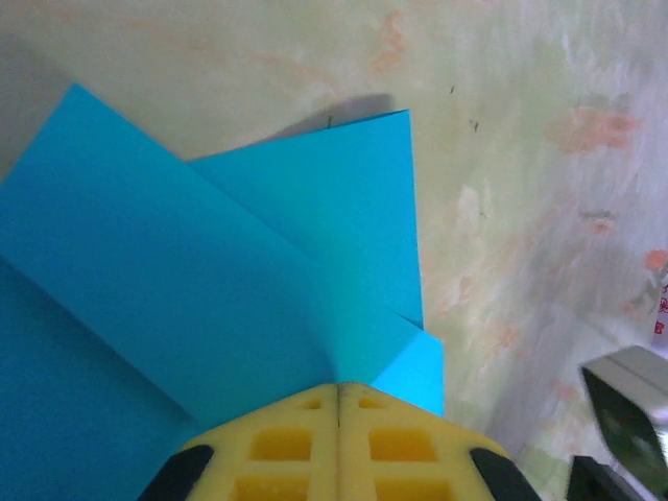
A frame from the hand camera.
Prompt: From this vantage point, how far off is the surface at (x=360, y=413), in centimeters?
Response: 7.4 centimeters.

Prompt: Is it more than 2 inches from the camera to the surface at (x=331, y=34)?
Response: Yes.

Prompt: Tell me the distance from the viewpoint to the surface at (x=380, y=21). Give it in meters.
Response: 0.086 meters.

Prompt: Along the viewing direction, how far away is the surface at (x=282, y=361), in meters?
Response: 0.080 meters.

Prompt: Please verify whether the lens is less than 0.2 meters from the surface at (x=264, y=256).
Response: Yes.

